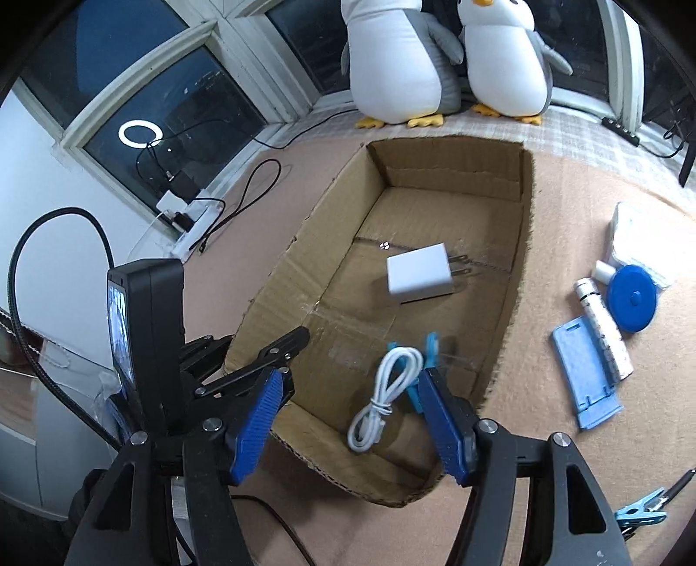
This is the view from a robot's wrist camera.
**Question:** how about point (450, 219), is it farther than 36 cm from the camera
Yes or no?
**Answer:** no

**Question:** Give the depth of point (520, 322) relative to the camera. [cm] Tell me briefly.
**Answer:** Roughly 17 cm.

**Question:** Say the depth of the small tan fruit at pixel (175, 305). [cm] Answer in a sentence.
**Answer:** I can't find the small tan fruit in this picture.

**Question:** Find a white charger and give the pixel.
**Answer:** (419, 274)

